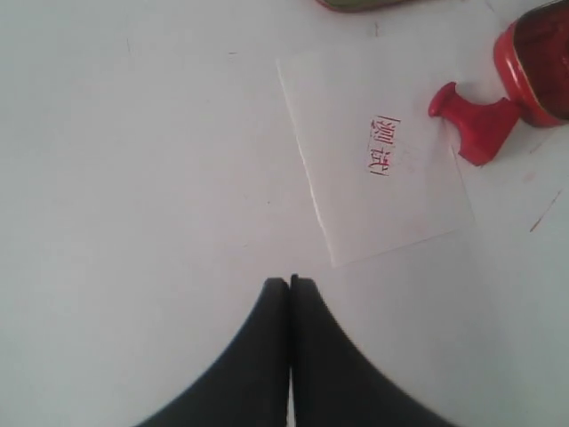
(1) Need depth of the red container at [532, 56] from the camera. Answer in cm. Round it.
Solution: approx. 31cm
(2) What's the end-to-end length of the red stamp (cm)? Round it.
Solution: approx. 4cm
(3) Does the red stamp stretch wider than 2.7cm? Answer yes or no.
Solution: no
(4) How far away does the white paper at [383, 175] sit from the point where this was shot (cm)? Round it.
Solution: approx. 29cm
